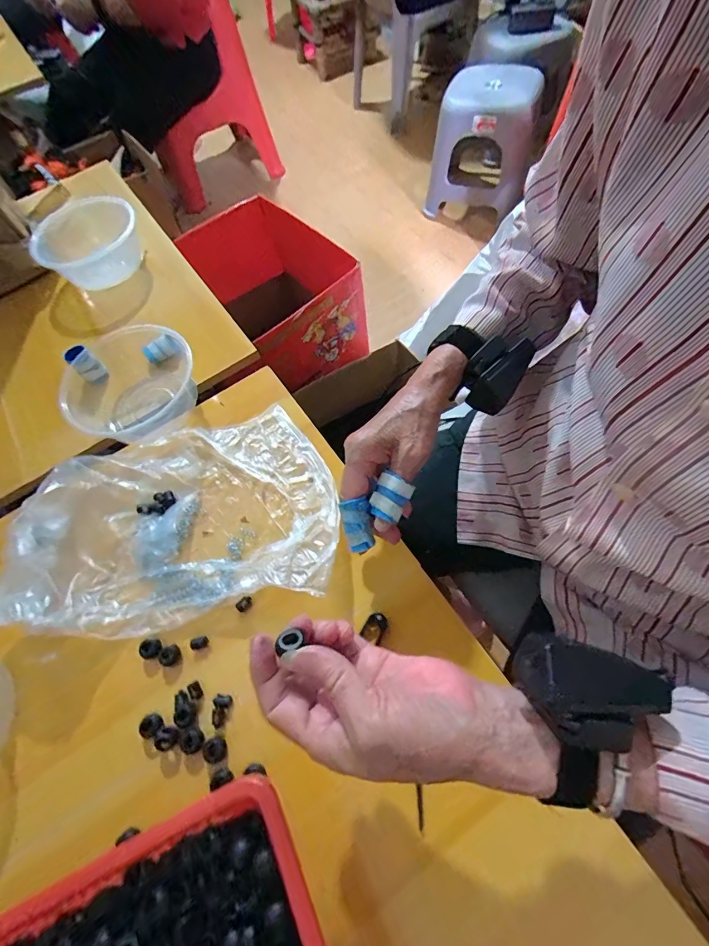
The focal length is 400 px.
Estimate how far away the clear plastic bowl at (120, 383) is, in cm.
46.5
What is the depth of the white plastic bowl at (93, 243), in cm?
58.6
